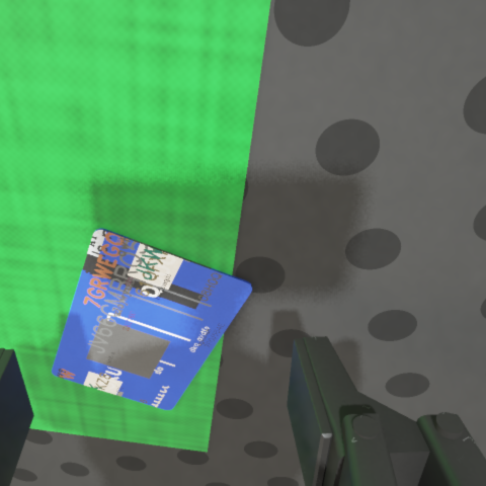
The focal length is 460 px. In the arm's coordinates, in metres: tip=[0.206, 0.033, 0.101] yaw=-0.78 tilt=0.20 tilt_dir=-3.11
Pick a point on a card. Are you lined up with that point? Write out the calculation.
Card: at (144, 320)
Where the gripper would land: (185, 255)
Error right in the picture ≈ -0.016 m
Error up in the picture ≈ -0.032 m
Picture right, in the arm's axes = (cos(yaw), sin(yaw)) = (cos(-0.78), sin(-0.78)) = (0.711, -0.703)
Picture up, in the arm's axes = (-sin(yaw), cos(yaw)) = (0.703, 0.711)
Move = error right × picture right + error up × picture up = -0.016 × (0.711, -0.703) + (-0.032) × (0.703, 0.711) = (-0.034, -0.012) m
New position = tip + move = (0.206, 0.033) + (-0.034, -0.012) = (0.172, 0.021) m
Distance to move = √((-0.034)² + (-0.012)²) = 0.036 m
Lined up (within 0.02 m)? 0.036 ≥ 0.02, so no
